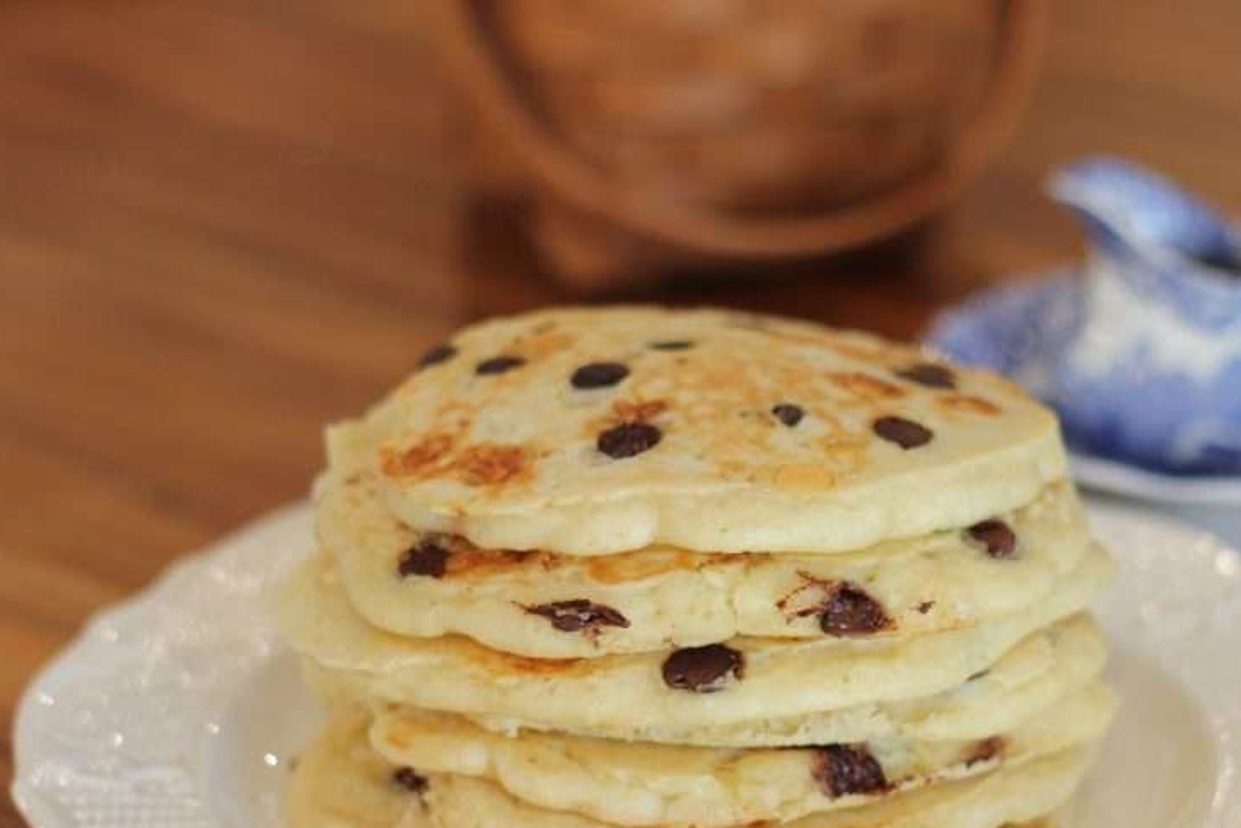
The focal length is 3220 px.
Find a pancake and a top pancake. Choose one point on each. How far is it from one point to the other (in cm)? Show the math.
Pancake: pixel (656, 680), depth ≈ 49.1 cm
Top pancake: pixel (697, 434), depth ≈ 50.5 cm
Gap across the image ≈ 3.9 cm
Depth gap = 50.5 - 49.1 = 1.4 cm
Straight-line distance = √(gap across the image² + depth gap²) = √(3.9² + 1.4²) = 4.1 cm
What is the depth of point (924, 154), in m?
0.831
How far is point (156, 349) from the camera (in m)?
0.780
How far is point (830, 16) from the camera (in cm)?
77.4
